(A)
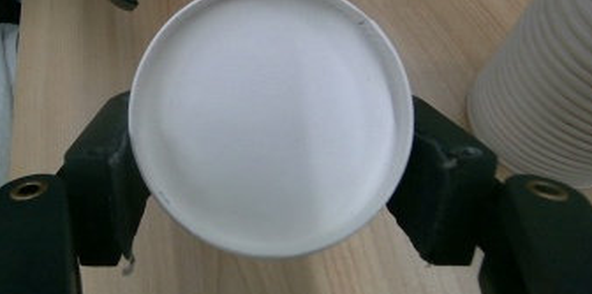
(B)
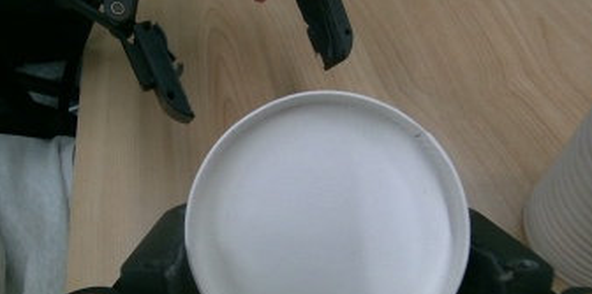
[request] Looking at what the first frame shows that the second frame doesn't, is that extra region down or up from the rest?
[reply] Down.
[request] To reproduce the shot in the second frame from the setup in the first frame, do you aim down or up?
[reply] Up.
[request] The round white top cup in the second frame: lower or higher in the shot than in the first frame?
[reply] Lower.
